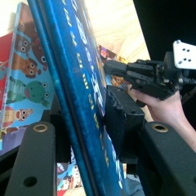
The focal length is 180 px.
The distance between the lens and the point at (x=141, y=138) is 8.0 centimetres.
The depth of the point at (x=6, y=100) is 20.7 centimetres.
For the point at (x=169, y=63) versus the point at (x=44, y=145), the deeper object is the point at (x=169, y=63).
The camera sees the point at (x=172, y=82) at a depth of 32.1 centimetres.
The point at (x=95, y=21) is at a depth of 37.5 centimetres.
Relative to the camera, the point at (x=81, y=154) sits at a depth of 7.6 centimetres.
As the crow flies, the point at (x=141, y=138) to the point at (x=95, y=21) is 34.6 centimetres.
